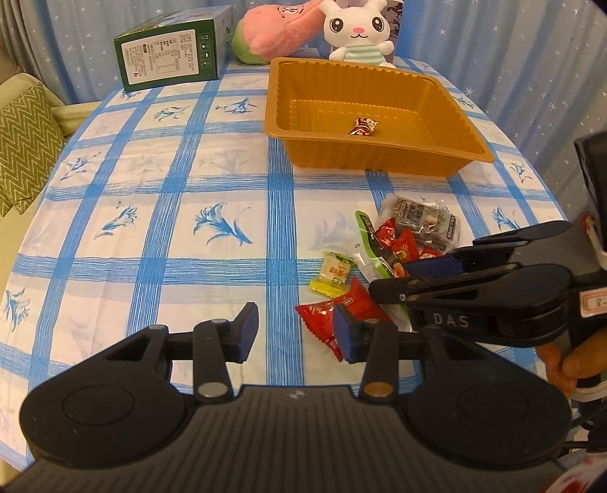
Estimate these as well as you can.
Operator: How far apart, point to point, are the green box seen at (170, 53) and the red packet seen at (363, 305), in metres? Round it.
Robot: A string stretched from the green box seen at (170, 53) to the red packet seen at (363, 305) would measure 0.52 metres.
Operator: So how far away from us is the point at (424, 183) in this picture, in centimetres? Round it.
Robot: The point at (424, 183) is at a depth of 32 centimetres.
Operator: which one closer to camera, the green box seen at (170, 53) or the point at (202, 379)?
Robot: Between the green box seen at (170, 53) and the point at (202, 379), the lens is nearest to the point at (202, 379).
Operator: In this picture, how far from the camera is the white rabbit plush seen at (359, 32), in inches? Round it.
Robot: Looking through the camera, the white rabbit plush seen at (359, 32) is about 15 inches away.
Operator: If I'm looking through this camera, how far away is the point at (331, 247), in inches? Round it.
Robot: Along the camera's viewing axis, the point at (331, 247) is 10 inches out.
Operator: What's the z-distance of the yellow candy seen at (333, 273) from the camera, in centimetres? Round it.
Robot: The yellow candy seen at (333, 273) appears at a camera distance of 23 centimetres.
